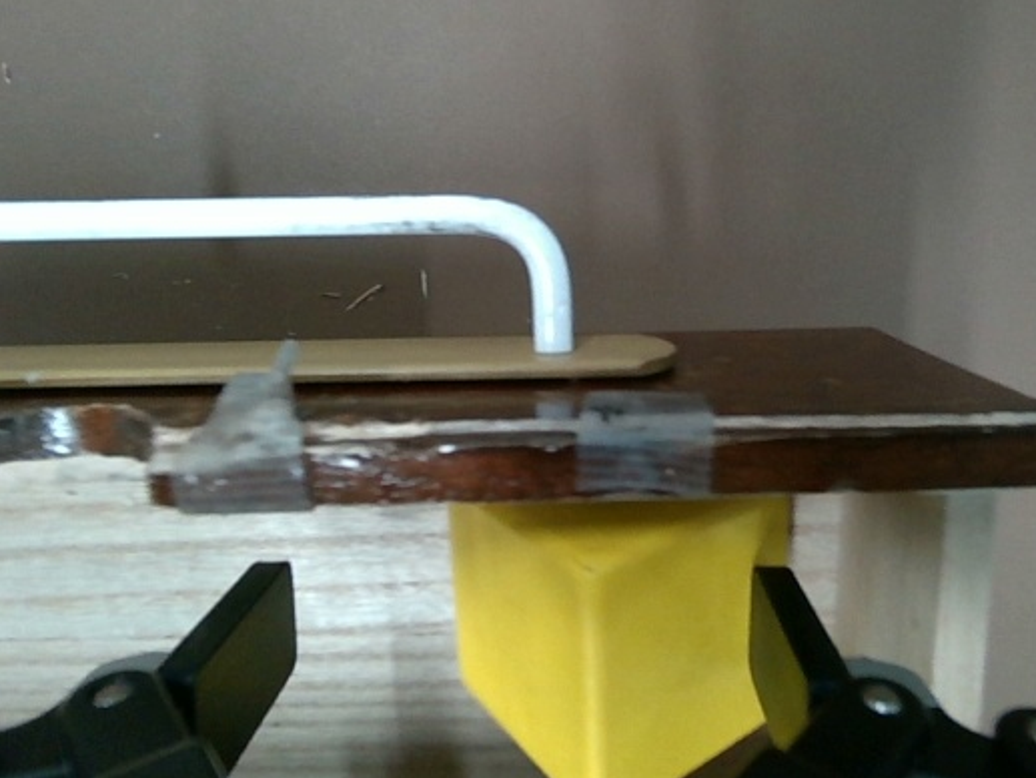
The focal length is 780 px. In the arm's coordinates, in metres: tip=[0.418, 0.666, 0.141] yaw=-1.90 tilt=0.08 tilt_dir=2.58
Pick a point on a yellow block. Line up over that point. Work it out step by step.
Yellow block: at (604, 630)
Where the gripper would land: (529, 586)
Error right in the picture ~ 0.015 m
Error up in the picture ~ 0.003 m
Picture right, in the arm's axes = (cos(yaw), sin(yaw)) = (cos(-1.90), sin(-1.90)) = (-0.323, -0.946)
Picture up, in the arm's axes = (-sin(yaw), cos(yaw)) = (0.946, -0.323)
Move = error right * picture right + error up * picture up = 0.015 * (-0.323, -0.946) + 0.003 * (0.946, -0.323) = (-0.002, -0.015) m
Goal = tip + move = (0.418, 0.666) + (-0.002, -0.015) = (0.416, 0.651) m
Distance to move = sqrt((-0.002)**2 + (-0.015)**2) = 0.015 m
Lined up before the move (within 0.02 m)? 0.015 < 0.02, so yes
